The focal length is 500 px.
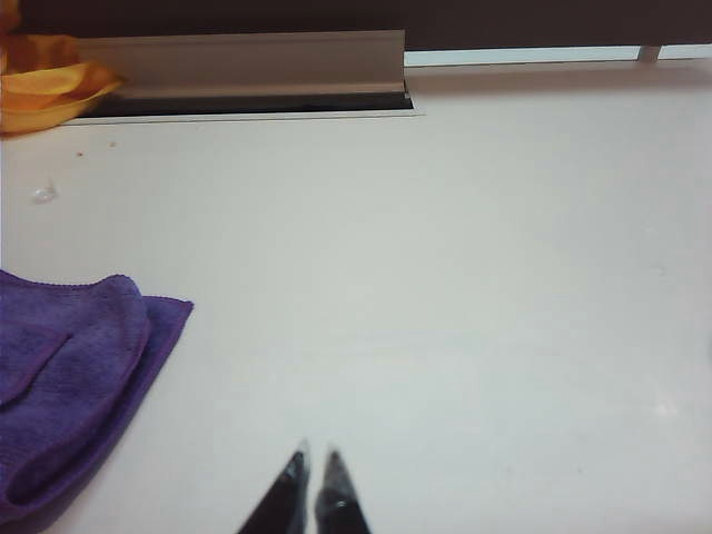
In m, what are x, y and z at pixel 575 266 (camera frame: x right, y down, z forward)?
(0.135, -0.001, 0.325)

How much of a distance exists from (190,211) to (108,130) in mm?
197

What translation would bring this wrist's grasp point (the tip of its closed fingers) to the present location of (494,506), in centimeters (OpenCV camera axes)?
(6.1, 5.8, 11.0)

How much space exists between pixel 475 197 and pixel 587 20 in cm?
35.9

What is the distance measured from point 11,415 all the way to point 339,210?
0.774ft

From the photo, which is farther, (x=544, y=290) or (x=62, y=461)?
(x=544, y=290)

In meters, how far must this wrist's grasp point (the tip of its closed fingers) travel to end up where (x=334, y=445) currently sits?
0.139

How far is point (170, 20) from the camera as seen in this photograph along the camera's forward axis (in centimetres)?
56.2

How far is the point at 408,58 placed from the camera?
64.1 centimetres

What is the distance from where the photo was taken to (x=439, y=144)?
468mm

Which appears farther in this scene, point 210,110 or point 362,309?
point 210,110

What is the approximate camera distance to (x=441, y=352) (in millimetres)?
270

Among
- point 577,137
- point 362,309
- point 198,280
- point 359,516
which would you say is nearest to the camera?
point 359,516

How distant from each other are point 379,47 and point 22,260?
42.2 cm

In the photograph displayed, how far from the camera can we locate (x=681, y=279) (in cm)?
31.3

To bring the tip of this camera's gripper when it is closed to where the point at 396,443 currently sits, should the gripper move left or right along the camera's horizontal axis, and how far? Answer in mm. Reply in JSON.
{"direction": "right", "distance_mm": 23}

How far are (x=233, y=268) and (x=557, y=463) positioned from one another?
0.218 metres

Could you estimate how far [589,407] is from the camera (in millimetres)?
241

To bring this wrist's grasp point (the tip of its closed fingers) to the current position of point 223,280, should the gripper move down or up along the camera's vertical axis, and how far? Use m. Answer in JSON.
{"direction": "up", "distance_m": 0.030}

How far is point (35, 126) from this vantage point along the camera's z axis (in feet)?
1.649

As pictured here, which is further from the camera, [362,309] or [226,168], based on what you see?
[226,168]

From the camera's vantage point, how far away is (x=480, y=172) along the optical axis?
0.424 metres

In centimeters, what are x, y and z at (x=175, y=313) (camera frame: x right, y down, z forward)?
(-10.8, 2.5, 28.7)

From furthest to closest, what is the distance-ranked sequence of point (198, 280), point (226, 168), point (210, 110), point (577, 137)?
point (210, 110), point (577, 137), point (226, 168), point (198, 280)

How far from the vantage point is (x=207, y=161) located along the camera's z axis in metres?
0.448

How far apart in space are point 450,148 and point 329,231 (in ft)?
0.547

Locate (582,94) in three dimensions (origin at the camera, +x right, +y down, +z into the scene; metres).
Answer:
(0.239, -0.192, 0.560)
